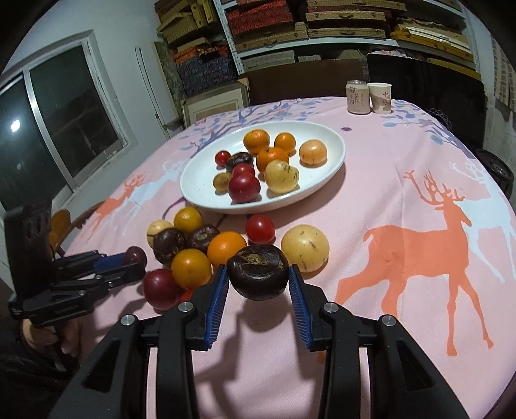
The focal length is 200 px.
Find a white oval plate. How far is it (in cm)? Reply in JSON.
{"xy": [200, 190], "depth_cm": 29.4}
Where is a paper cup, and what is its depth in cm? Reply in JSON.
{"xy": [381, 99], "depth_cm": 37.5}
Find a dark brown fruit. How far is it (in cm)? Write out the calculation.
Location: (258, 270)
Edge pixels: (227, 272), (288, 272)
Span in pixels = 288 - 227 = 61 px
Real span ~ 3.7 cm
Depth = focal length * real span / span in pixels = 200 * 3.7 / 61 = 12.1 cm
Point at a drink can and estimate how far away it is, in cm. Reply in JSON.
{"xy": [357, 97], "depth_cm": 39.2}
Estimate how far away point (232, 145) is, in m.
0.373
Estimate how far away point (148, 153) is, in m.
1.351
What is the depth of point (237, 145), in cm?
37.3
